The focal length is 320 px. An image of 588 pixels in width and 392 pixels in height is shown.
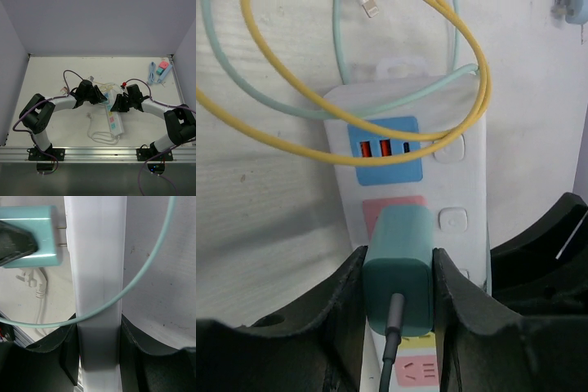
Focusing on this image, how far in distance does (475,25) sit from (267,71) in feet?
0.580

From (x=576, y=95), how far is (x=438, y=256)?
457 millimetres

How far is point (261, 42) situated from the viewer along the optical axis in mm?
142

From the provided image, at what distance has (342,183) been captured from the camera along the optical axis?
0.163 m

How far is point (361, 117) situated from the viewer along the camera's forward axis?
14.8 centimetres

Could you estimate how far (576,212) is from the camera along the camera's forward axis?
196 mm

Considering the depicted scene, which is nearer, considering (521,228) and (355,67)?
(355,67)

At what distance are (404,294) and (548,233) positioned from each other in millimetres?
131

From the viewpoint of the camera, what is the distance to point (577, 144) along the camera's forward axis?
0.511m

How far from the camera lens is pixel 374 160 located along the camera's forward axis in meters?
0.138

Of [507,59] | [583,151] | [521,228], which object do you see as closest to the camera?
[507,59]

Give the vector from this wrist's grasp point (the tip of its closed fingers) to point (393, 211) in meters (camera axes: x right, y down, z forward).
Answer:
(-0.004, -0.018, 0.005)

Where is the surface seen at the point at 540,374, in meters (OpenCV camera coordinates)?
(0.014, 0.017, 0.029)

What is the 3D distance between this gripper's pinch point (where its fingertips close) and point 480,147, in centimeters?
6.1

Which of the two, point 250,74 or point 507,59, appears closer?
point 250,74

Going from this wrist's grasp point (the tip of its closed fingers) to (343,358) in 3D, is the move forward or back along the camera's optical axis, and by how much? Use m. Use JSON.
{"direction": "back", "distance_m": 0.071}

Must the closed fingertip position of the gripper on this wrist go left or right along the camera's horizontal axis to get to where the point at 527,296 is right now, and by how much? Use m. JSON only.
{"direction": "right", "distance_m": 0.071}

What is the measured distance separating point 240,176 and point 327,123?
4.7cm

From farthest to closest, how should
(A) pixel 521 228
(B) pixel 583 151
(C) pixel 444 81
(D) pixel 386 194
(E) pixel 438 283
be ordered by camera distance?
(B) pixel 583 151 > (A) pixel 521 228 > (D) pixel 386 194 > (C) pixel 444 81 > (E) pixel 438 283

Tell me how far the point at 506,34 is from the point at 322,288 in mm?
283

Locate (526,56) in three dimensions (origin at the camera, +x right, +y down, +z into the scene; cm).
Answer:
(13.9, -14.5, 31.9)

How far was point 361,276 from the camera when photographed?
117 millimetres

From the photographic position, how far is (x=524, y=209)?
403mm

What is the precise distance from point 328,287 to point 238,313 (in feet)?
0.313

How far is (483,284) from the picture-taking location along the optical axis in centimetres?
18.7

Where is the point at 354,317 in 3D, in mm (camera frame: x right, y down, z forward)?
(-10, 34, 90)

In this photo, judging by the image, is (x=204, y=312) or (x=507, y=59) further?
(x=507, y=59)
